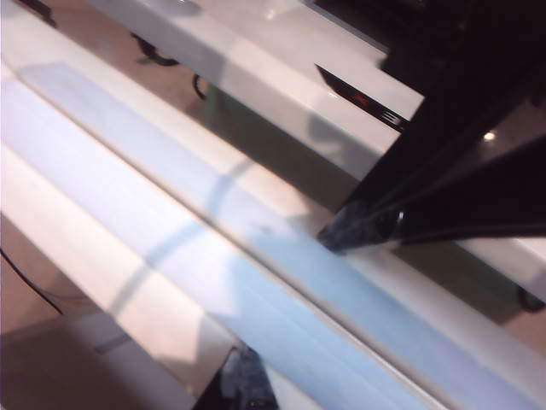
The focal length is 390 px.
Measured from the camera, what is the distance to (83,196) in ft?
0.381

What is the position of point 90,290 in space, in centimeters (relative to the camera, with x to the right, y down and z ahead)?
(-5.3, 2.5, 11.1)

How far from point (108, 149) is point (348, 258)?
0.080 meters

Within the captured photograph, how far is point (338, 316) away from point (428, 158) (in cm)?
4.4

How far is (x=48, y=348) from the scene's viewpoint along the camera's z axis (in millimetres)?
323

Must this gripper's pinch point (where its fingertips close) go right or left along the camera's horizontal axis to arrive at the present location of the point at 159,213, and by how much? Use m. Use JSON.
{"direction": "left", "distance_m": 0.025}

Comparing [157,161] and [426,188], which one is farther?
[157,161]

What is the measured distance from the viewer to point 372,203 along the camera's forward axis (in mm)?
96

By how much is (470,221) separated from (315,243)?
3.9cm

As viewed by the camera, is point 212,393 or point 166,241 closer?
point 212,393

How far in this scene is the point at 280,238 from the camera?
10.7 cm

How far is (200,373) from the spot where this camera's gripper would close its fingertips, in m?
0.013

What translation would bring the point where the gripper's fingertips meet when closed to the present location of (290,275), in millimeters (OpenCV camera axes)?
(12, -19, 5)

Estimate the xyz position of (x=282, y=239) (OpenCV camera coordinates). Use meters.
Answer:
(0.001, 0.010, 0.107)

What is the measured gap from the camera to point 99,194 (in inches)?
4.52

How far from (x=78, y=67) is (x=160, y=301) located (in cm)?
9.0

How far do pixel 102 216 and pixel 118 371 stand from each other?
0.286 meters

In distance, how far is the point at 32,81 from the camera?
0.422ft

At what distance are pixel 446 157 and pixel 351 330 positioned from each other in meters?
0.047

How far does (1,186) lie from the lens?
4.80 inches

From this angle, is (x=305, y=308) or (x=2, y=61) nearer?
(x=305, y=308)

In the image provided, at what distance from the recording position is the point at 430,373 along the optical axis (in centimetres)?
9.1

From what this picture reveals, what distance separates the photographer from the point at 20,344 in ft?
1.024

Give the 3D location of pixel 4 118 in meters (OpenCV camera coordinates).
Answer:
(-0.088, -0.027, 0.125)

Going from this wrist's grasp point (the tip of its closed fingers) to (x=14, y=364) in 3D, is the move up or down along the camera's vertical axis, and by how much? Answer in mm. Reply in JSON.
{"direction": "down", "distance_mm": 83}
